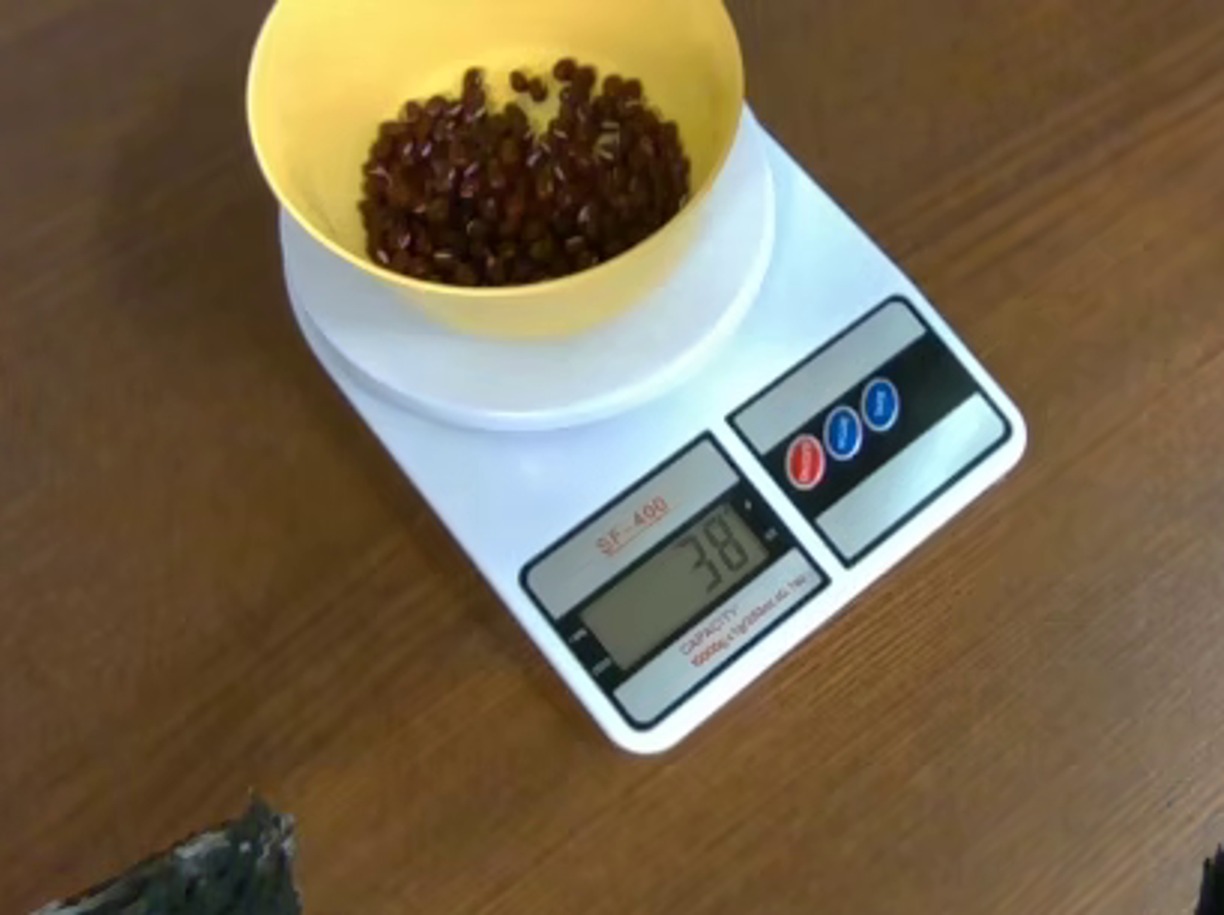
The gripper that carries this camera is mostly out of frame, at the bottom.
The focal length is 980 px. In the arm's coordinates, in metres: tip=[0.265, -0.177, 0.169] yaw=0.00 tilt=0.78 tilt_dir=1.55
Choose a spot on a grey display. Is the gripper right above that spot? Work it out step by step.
Grey display: pixel (710, 557)
Going straight down, the gripper lands at: (741, 871)
Gap right in the picture: about -0.010 m
Gap up in the picture: about 0.083 m
Picture right, in the arm's axes = (cos(yaw), sin(yaw)) = (cos(0.00), sin(0.00)) = (1.000, 0.000)
Picture up, in the arm's axes = (-sin(yaw), cos(yaw)) = (0.000, 1.000)
Move = gap right * picture right + gap up * picture up = -0.010 * (1.000, 0.000) + 0.083 * (0.000, 1.000) = (-0.010, 0.083) m
Target = tip + move = (0.265, -0.177) + (-0.010, 0.083) = (0.255, -0.094) m
Distance to move = sqrt((-0.010)^2 + 0.083^2) = 0.084 m
Lined up (within 0.02 m)? 0.084 >= 0.02, so no
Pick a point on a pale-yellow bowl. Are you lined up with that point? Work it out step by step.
Pale-yellow bowl: pixel (351, 55)
Going straight down, the gripper lands at: (741, 871)
Gap right in the picture: about -0.107 m
Gap up in the picture: about 0.206 m
Picture right, in the arm's axes = (cos(yaw), sin(yaw)) = (cos(0.00), sin(0.00)) = (1.000, 0.000)
Picture up, in the arm's axes = (-sin(yaw), cos(yaw)) = (0.000, 1.000)
Move = gap right * picture right + gap up * picture up = -0.107 * (1.000, 0.000) + 0.206 * (0.000, 1.000) = (-0.107, 0.206) m
Target = tip + move = (0.265, -0.177) + (-0.107, 0.206) = (0.158, 0.029) m
Distance to move = sqrt((-0.107)^2 + 0.206^2) = 0.232 m
Lined up (within 0.02 m)? 0.232 >= 0.02, so no
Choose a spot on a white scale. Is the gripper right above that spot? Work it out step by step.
White scale: pixel (683, 467)
Going straight down, the gripper lands at: (741, 871)
Gap right in the picture: about -0.018 m
Gap up in the picture: about 0.108 m
Picture right, in the arm's axes = (cos(yaw), sin(yaw)) = (cos(0.00), sin(0.00)) = (1.000, 0.000)
Picture up, in the arm's axes = (-sin(yaw), cos(yaw)) = (0.000, 1.000)
Move = gap right * picture right + gap up * picture up = -0.018 * (1.000, 0.000) + 0.108 * (0.000, 1.000) = (-0.018, 0.108) m
Target = tip + move = (0.265, -0.177) + (-0.018, 0.108) = (0.247, -0.069) m
Distance to move = sqrt((-0.018)^2 + 0.108^2) = 0.109 m
Lined up (within 0.02 m)? 0.109 >= 0.02, so no
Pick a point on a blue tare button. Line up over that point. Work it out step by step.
Blue tare button: pixel (875, 399)
Going straight down, the gripper lands at: (741, 871)
Gap right in the picture: about 0.037 m
Gap up in the picture: about 0.132 m
Picture right, in the arm's axes = (cos(yaw), sin(yaw)) = (cos(0.00), sin(0.00)) = (1.000, 0.000)
Picture up, in the arm's axes = (-sin(yaw), cos(yaw)) = (0.000, 1.000)
Move = gap right * picture right + gap up * picture up = 0.037 * (1.000, 0.000) + 0.132 * (0.000, 1.000) = (0.037, 0.132) m
Target = tip + move = (0.265, -0.177) + (0.037, 0.132) = (0.302, -0.045) m
Distance to move = sqrt(0.037^2 + 0.132^2) = 0.137 m
Lined up already (within 0.02 m)? 0.137 >= 0.02, so no
